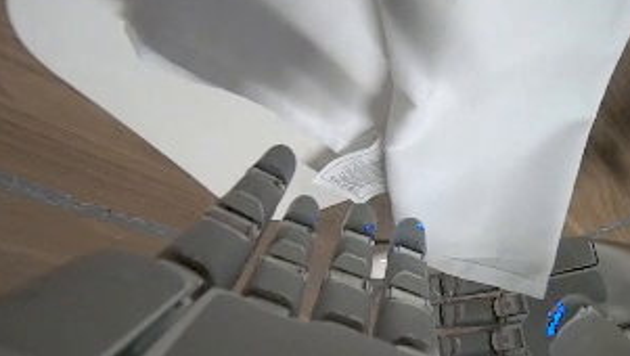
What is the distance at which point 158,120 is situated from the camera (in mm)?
260

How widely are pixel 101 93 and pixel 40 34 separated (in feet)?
0.114

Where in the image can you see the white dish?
(114, 11)

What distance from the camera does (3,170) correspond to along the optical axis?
0.990ft

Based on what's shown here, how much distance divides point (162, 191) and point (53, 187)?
0.207 ft

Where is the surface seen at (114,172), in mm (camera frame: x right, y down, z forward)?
(-123, -2, 309)

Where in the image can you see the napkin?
[509,11]

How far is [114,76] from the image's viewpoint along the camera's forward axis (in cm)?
23.6

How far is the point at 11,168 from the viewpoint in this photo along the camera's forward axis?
0.301 m

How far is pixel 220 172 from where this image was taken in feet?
0.988

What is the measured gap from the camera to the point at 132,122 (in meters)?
0.263

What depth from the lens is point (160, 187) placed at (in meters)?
0.324

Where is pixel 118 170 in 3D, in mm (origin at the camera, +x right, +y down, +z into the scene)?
(-120, -3, 308)

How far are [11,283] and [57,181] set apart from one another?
0.552 feet

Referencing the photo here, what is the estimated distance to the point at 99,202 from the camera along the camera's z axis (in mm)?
333

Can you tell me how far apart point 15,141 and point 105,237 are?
11.0cm
